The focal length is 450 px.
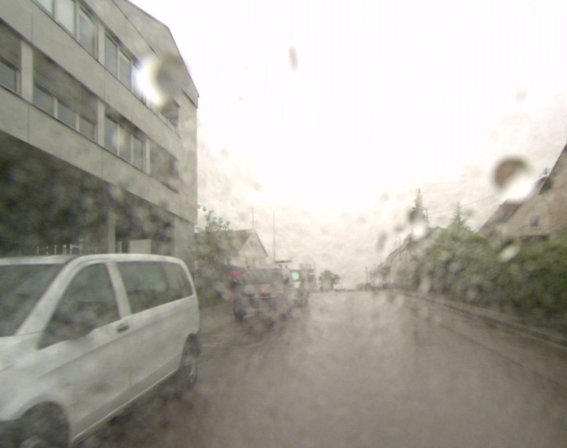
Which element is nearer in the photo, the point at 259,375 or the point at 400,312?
the point at 259,375

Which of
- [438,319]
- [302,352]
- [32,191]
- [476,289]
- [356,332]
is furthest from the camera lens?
[32,191]

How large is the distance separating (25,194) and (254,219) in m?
28.7

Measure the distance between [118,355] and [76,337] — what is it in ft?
2.53

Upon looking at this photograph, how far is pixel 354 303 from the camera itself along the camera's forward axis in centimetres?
2272

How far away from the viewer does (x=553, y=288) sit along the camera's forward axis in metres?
11.9

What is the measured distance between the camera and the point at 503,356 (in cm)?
812

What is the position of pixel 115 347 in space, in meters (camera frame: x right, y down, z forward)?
(-1.55, 1.19, 4.45)

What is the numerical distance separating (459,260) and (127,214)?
19.1 m

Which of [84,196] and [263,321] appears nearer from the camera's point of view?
[263,321]

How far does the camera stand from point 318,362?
27.4 feet

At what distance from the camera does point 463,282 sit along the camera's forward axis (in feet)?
79.5

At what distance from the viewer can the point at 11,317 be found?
187 inches

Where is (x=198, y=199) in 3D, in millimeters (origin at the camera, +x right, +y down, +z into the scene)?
(-5314, -1440, 31486)

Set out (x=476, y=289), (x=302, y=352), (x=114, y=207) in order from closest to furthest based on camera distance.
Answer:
(x=302, y=352)
(x=476, y=289)
(x=114, y=207)

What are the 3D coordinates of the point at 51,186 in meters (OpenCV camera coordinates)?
(-9.55, -1.43, 21.25)

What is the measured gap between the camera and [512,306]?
1575cm

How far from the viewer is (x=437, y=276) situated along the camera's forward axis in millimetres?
27997

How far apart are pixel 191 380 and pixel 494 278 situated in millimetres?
14542

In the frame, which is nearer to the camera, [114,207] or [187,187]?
[114,207]

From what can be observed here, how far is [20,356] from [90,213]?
2582cm

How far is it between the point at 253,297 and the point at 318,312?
3367 mm

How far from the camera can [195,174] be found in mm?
31219
